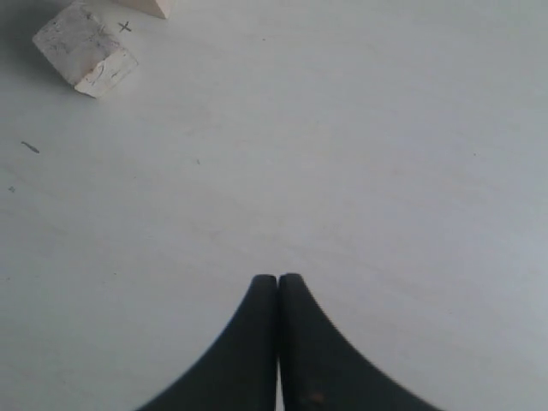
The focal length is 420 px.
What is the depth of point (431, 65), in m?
0.302
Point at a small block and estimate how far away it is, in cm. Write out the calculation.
Pixel: (77, 43)
Opposite edges: (60, 72), (108, 30)
Size in pixels = sqrt((108 - 60)^2 + (72 - 30)^2) = 64 px
Real size: about 3.9 cm
Distance = focal length * real size / size in pixels = 420 * 3.9 / 64 = 25.6 cm
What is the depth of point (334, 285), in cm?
30.7
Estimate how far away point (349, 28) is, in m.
0.300
